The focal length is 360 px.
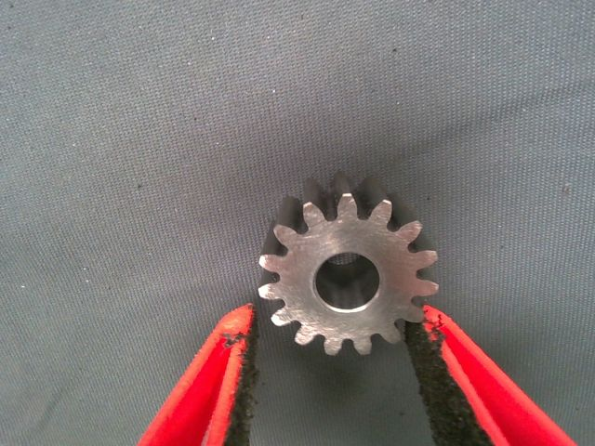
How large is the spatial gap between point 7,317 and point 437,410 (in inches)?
5.28

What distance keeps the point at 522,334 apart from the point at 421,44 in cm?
9.2

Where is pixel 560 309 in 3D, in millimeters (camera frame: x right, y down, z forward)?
(80, 25, 109)

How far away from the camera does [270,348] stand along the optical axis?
0.388ft

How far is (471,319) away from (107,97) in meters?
0.12

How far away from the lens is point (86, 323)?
0.385ft

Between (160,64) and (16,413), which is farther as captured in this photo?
(16,413)

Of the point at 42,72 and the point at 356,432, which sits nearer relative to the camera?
the point at 42,72

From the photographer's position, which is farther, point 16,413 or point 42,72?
point 16,413

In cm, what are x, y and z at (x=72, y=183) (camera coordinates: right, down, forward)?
(-6.5, -1.3, 10.1)

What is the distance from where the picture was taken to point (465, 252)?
4.10 inches

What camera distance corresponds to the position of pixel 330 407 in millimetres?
126

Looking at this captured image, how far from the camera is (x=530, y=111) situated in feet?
0.30

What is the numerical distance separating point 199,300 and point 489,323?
9.1cm

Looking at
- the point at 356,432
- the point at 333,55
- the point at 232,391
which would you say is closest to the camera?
the point at 232,391

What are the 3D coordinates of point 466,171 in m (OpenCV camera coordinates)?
(0.045, -0.016, 0.096)

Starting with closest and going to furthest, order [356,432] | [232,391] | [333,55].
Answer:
[232,391]
[333,55]
[356,432]

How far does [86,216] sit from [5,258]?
0.107 ft

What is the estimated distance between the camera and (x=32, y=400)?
13.0 cm

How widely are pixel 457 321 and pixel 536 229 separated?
0.117 ft

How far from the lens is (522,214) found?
0.328 ft

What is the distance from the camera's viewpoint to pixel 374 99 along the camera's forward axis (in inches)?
3.57

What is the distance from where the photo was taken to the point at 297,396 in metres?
0.12
